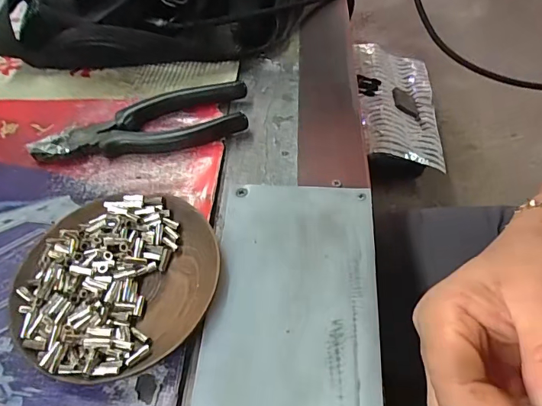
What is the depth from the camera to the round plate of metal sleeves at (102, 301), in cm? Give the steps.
Edges: (11, 289), (215, 289)
Actual span across the view ≈ 11.9 cm
Span in pixels = 215 − 11 = 204 px
Focal length ≈ 430 px
Depth = focal length × actual span ÷ span in pixels = 430 × 11.9 ÷ 204 = 25.1 cm
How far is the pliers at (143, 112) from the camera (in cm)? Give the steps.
Edges: (30, 154), (243, 113)
Actual span across the view ≈ 16.7 cm
Span in pixels = √((243 − 30)² + (154 − 113)²) = 217 px
Depth = focal length × actual span ÷ span in pixels = 430 × 16.7 ÷ 217 = 33.1 cm
